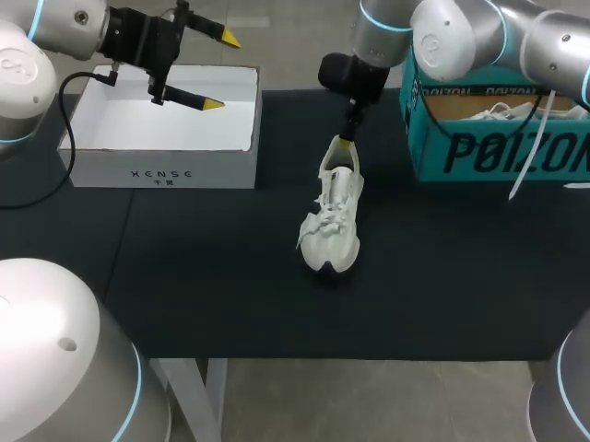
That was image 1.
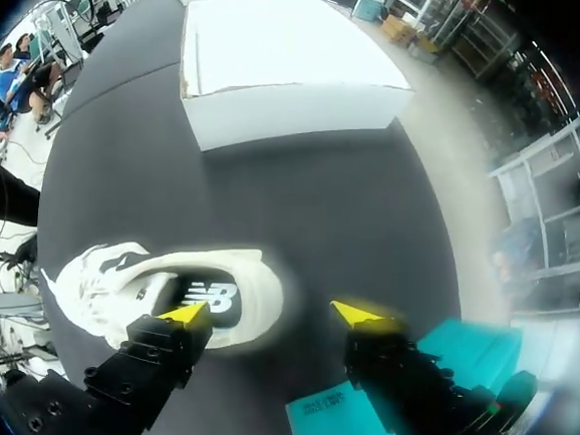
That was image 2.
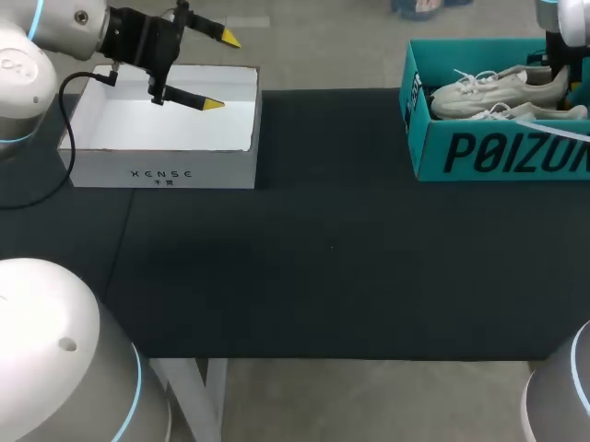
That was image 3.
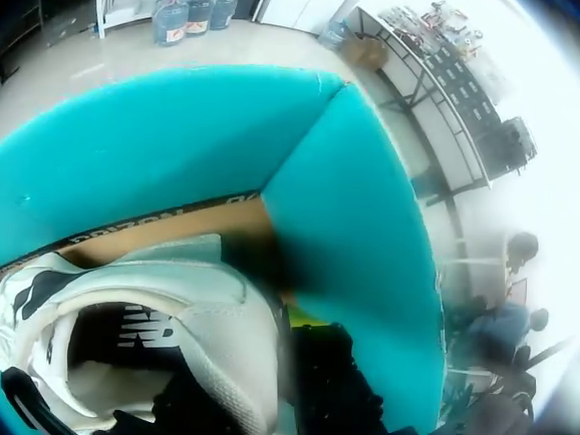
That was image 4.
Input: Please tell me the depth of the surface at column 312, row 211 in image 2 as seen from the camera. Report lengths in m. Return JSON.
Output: {"value_m": 0.253}
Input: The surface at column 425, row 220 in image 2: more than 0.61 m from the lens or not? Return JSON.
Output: {"value": false}
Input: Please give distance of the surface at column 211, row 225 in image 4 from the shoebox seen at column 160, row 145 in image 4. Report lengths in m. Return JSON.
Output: {"value_m": 0.113}
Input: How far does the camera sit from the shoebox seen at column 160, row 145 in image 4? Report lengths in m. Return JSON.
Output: {"value_m": 0.076}
